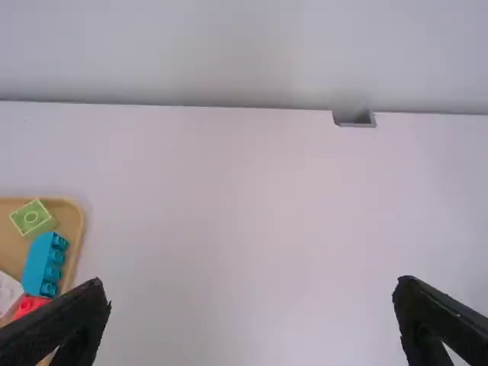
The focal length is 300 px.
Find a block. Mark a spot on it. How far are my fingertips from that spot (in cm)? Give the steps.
Where the fingertips would meet: pixel (252, 293), depth: about 9.5 cm
Block: pixel (44, 262), depth: about 29.0 cm
Ahead = object depth - fingertip depth = 29.0 - 9.5 = 19.5 cm
Right of the fingertips: about -20.3 cm
Down from the fingertips: about 4.1 cm
Distance = sqrt(ahead^2 + right^2 + down^2) = sqrt(19.5^2 + (-20.3)^2 + 4.1^2) = 28.4 cm
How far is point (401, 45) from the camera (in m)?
0.388
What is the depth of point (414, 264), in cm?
35.7
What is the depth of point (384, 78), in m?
0.437
